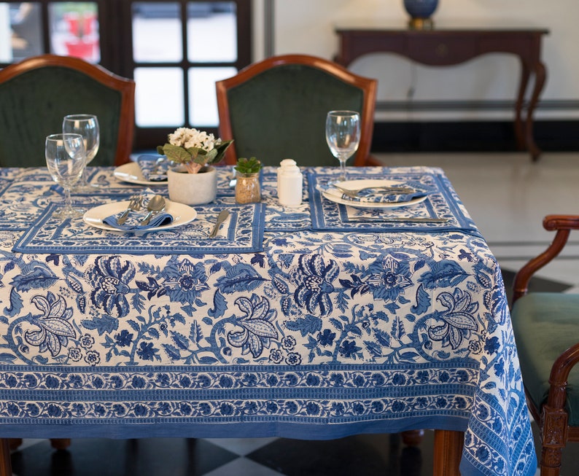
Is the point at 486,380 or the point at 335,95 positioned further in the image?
the point at 335,95

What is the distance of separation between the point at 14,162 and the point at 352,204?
4.08 feet

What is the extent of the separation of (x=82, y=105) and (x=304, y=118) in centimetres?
66

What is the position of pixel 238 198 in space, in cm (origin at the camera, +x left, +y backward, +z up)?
(11, -171, 8)

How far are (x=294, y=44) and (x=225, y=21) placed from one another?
445 millimetres

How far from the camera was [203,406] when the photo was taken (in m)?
1.45

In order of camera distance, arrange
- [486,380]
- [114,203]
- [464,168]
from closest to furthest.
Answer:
[486,380]
[114,203]
[464,168]

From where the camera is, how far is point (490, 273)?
4.54ft

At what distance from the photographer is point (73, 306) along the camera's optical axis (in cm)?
140

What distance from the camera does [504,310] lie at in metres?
1.38

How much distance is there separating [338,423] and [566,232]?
2.26ft

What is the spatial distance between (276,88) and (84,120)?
2.59 ft

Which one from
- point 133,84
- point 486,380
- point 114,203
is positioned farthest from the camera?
point 133,84

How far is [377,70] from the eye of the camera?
515 cm

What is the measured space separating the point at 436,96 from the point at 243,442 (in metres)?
3.62

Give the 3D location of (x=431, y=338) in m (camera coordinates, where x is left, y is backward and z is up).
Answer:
(-0.25, -1.42, -0.17)

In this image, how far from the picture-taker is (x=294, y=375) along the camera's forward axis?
1.44 m

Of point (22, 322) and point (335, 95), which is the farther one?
point (335, 95)

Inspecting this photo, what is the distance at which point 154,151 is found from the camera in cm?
516

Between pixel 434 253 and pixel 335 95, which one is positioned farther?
pixel 335 95

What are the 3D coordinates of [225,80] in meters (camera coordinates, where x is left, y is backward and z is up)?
(0.19, -2.42, 0.46)

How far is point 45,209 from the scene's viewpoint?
1.67 meters

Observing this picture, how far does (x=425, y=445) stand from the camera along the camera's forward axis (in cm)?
201
